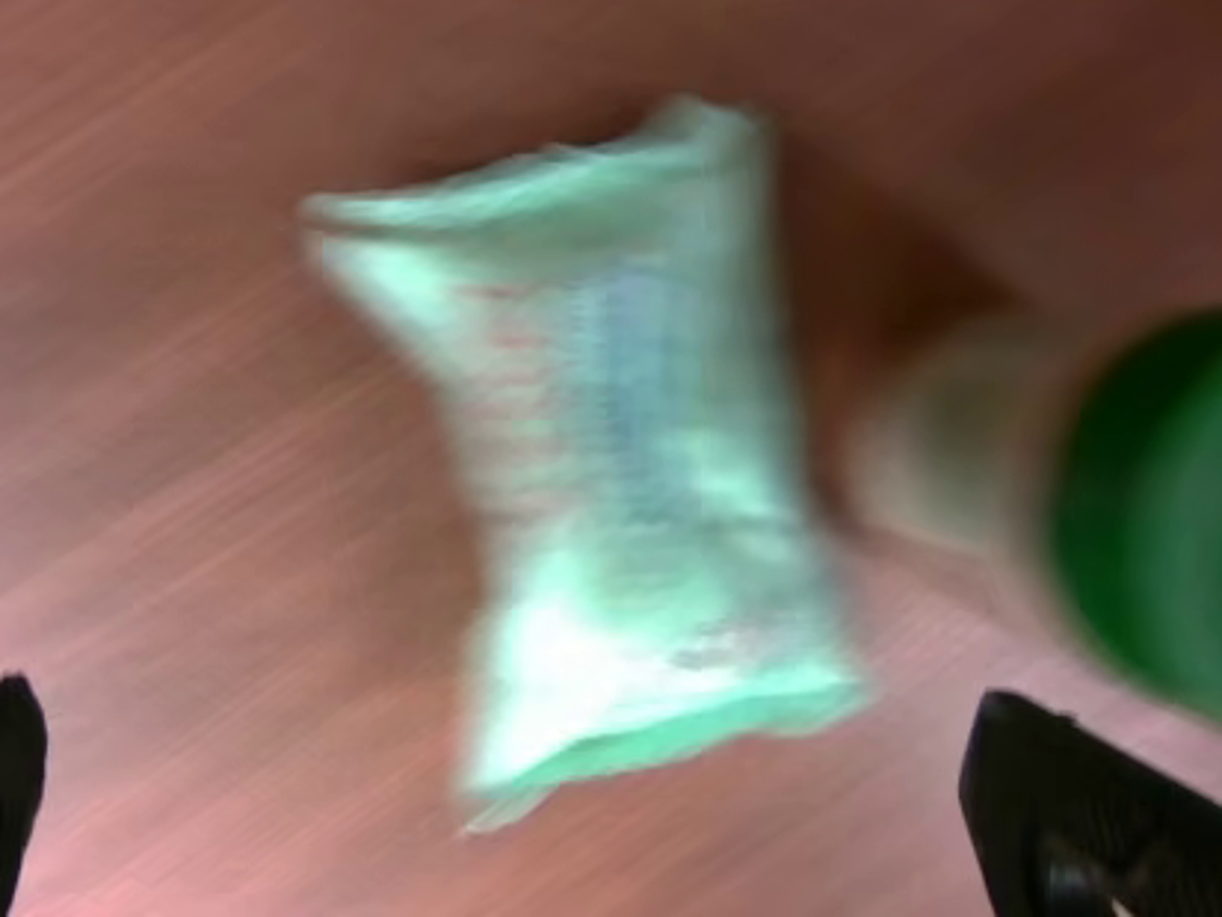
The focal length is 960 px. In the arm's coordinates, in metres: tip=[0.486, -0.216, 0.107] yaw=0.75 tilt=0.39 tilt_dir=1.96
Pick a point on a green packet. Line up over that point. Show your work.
Green packet: at (554, 276)
Where the gripper would land: (429, 507)
Gap right in the picture ≈ 0.026 m
Gap up in the picture ≈ 0.050 m
Picture right, in the arm's axes = (cos(yaw), sin(yaw)) = (cos(0.75), sin(0.75)) = (0.732, 0.682)
Picture up, in the arm's axes = (-sin(yaw), cos(yaw)) = (-0.682, 0.732)
Move = gap right × picture right + gap up × picture up = 0.026 × (0.732, 0.682) + 0.050 × (-0.682, 0.732) = (-0.015, 0.054) m
Target = tip + move = (0.486, -0.216) + (-0.015, 0.054) = (0.471, -0.162) m
Length of the move = √((-0.015)² + 0.054²) = 0.056 m
Lined up already (within 0.02 m)? 0.056 ≥ 0.02, so no
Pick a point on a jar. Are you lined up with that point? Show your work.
Jar: at (1167, 486)
Where the gripper would land: (429, 507)
Gap right in the picture ≈ 0.103 m
Gap up in the picture ≈ 0.018 m
Picture right, in the arm's axes = (cos(yaw), sin(yaw)) = (cos(0.75), sin(0.75)) = (0.732, 0.682)
Picture up, in the arm's axes = (-sin(yaw), cos(yaw)) = (-0.682, 0.732)
Move = gap right × picture right + gap up × picture up = 0.103 × (0.732, 0.682) + 0.018 × (-0.682, 0.732) = (0.063, 0.083) m
Target = tip + move = (0.486, -0.216) + (0.063, 0.083) = (0.549, -0.133) m
Length of the move = √(0.063² + 0.083²) = 0.104 m
Lined up (within 0.02 m)? 0.104 ≥ 0.02, so no
